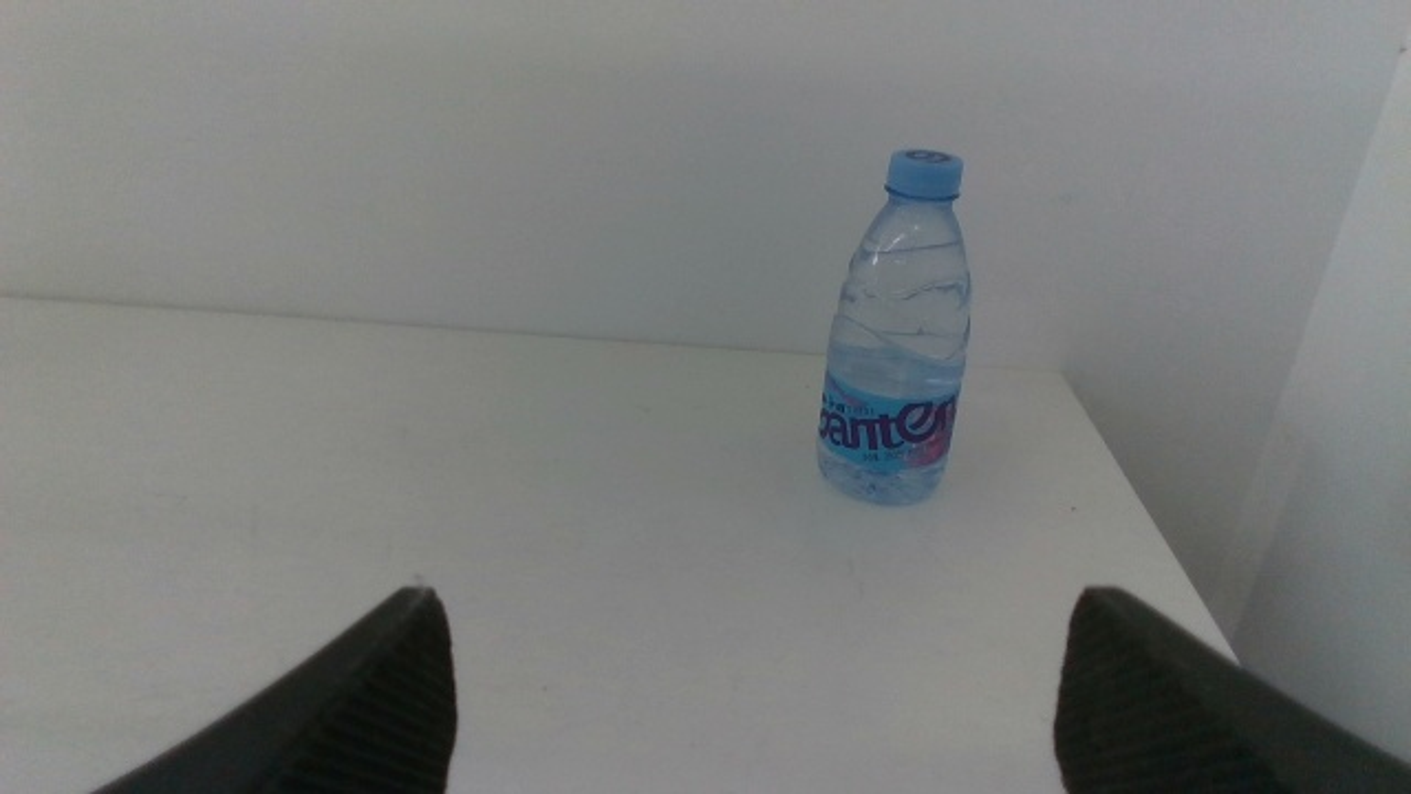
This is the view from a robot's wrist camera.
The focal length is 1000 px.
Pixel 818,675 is 0mm above the work surface.
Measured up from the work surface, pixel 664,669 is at 0mm.
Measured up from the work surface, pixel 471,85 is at 147mm.
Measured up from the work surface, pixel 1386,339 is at 82mm.
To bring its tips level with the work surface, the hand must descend 187mm.
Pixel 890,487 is 17mm above the work surface.
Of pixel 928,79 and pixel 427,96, pixel 427,96 is lower.
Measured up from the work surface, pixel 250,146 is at 96mm.
